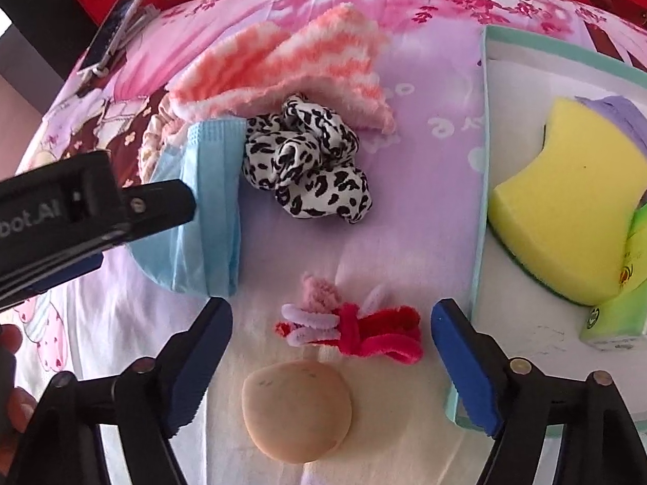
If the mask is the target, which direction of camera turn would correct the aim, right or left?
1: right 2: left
2: left
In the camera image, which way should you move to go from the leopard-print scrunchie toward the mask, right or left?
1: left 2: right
1: left
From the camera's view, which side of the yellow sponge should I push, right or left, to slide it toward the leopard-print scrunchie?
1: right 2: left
1: right
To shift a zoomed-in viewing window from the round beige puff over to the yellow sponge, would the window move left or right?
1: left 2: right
2: right
